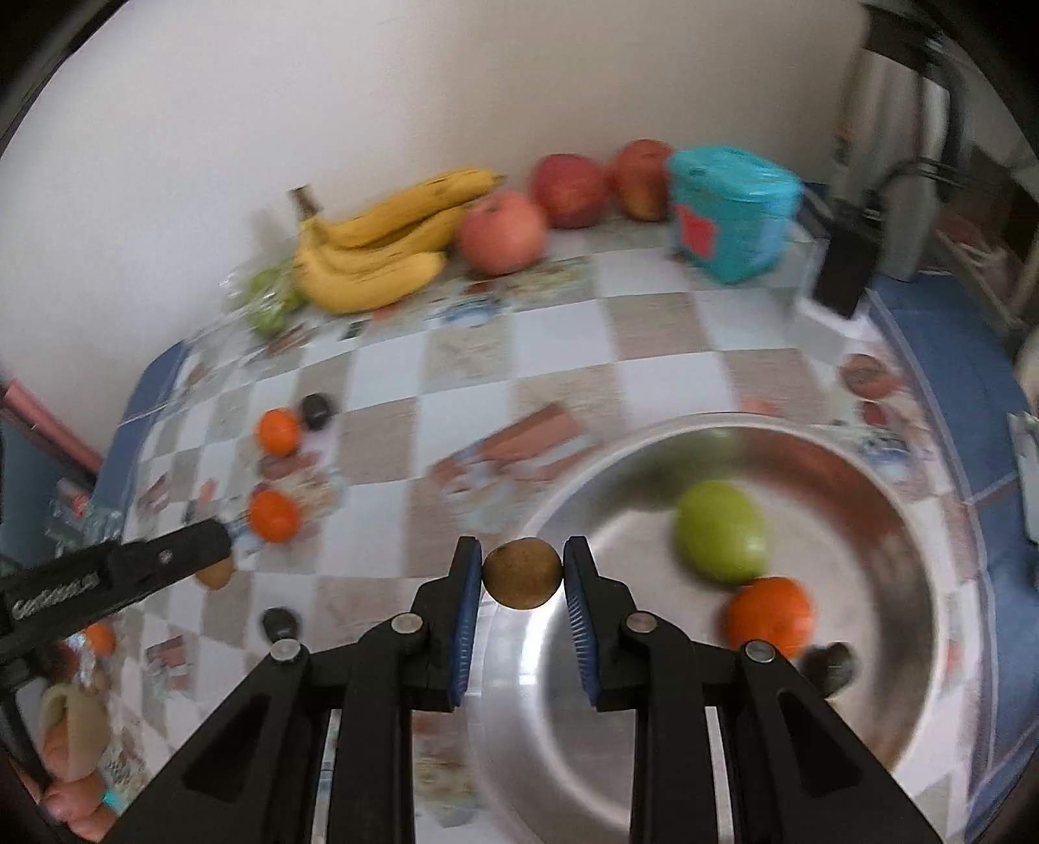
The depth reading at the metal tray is 14.3 cm.
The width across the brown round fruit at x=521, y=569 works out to 2.4 cm.
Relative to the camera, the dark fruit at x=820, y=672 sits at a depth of 11.8 cm.
